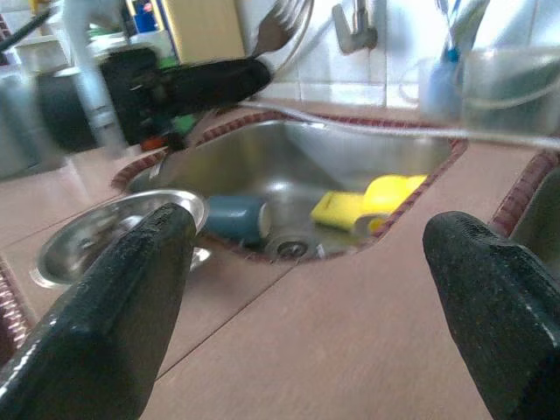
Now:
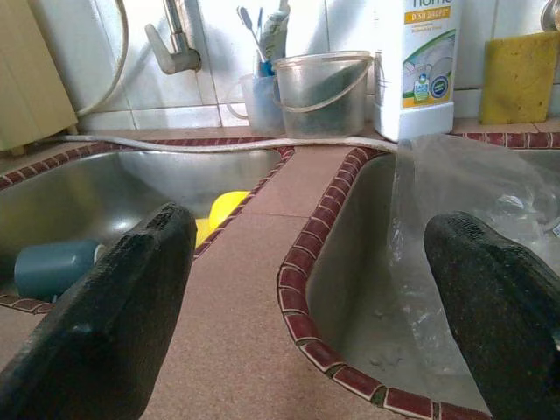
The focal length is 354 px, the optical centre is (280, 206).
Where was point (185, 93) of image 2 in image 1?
[353, 70]
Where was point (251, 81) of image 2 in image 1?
[431, 66]
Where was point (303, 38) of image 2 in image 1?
[500, 24]
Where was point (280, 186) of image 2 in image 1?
[455, 182]
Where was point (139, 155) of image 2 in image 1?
[303, 126]
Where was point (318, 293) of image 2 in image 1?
hidden
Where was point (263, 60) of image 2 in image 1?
[451, 46]
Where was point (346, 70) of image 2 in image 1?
[552, 66]
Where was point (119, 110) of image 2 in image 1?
[288, 81]
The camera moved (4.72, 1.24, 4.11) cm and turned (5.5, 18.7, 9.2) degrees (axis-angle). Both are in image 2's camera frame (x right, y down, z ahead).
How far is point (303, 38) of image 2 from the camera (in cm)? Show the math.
In image 1: (500, 24)
Lens distortion: small
With the camera's turn undone = (500, 24) rotated by (-5.5, -18.7, -9.2) degrees = (334, 64)
Shift in x = 334 − 303 = 31 px
Pixels from centre = 334 − 280 = 54 px
Depth = (focal length × move right − pixels from centre × move ahead) / shift = (354 × 4.72 − 54 × 4.11) / 31 = (1670.88 − 221.94) / 31 = 1448.94 / 31 = 46.7 cm
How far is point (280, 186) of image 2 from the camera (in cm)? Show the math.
In image 1: (455, 182)
Lens distortion: small
With the camera's turn undone = (455, 182) rotated by (-5.5, -18.7, -9.2) degrees = (324, 201)
Shift in x = 324 − 280 = 44 px
Pixels from centre = 324 − 280 = 44 px
Depth = (focal length × move right − pixels from centre × move ahead) / shift = (354 × 4.72 − 44 × 4.11) / 44 = (1670.88 − 180.84) / 44 = 1490.04 / 44 = 33.9 cm
